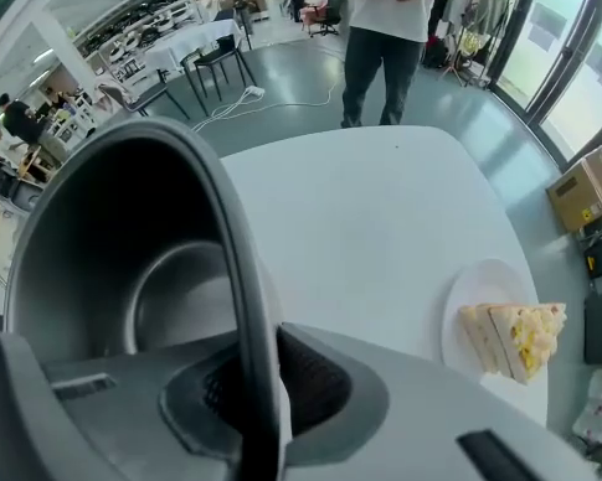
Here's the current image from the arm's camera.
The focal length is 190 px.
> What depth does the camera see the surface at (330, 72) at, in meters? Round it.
1.70 meters
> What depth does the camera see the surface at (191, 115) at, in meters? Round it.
1.53 meters
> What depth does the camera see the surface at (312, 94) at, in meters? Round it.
1.50 meters
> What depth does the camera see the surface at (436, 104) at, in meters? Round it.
1.42 meters
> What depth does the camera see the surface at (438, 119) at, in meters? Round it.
1.34 meters
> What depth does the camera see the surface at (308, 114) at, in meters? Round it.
1.37 meters
